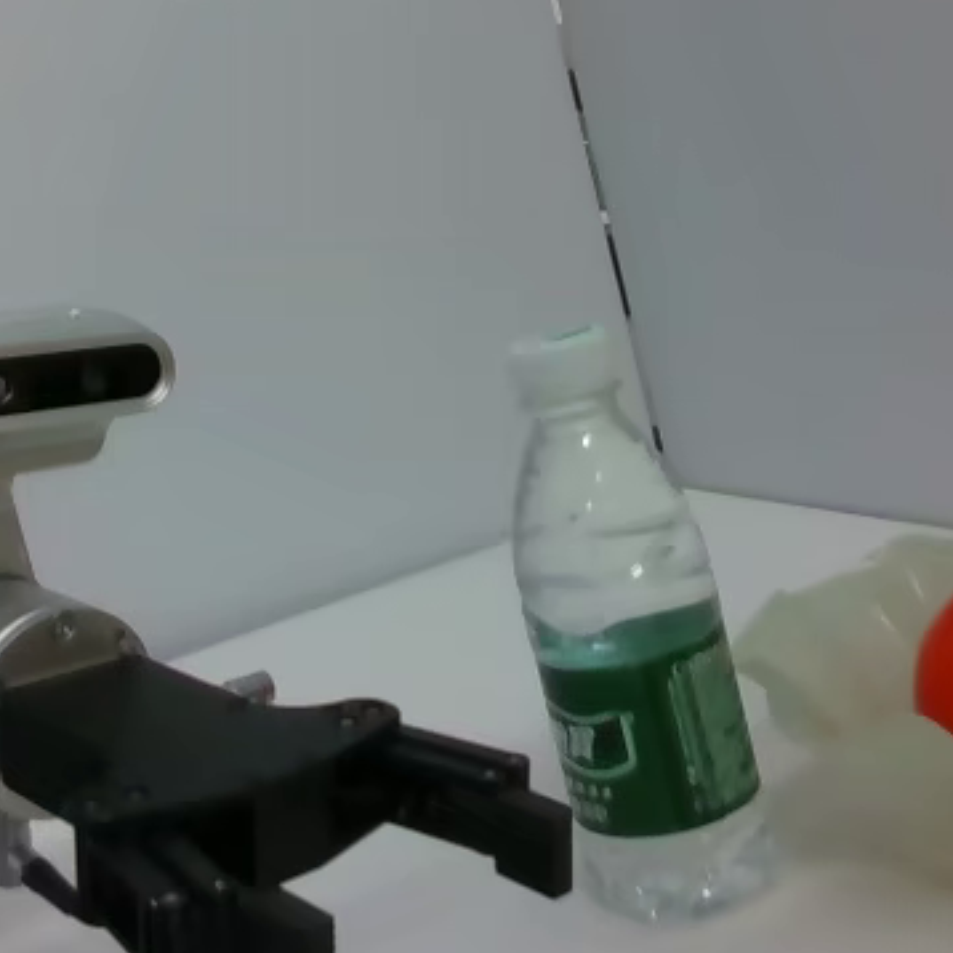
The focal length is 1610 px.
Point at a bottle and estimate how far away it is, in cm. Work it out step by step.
Location: (624, 653)
Opposite edges: (564, 337), (689, 915)
Size in the image = √((689 − 564)² + (915 − 337)²) = 591 px
Actual size ≈ 18.0 cm
Depth = focal length × actual size ÷ size in the image = 1610 × 18.0 ÷ 591 = 49.0 cm
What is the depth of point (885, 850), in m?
0.510
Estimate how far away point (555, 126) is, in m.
1.014
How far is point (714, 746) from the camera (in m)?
0.490
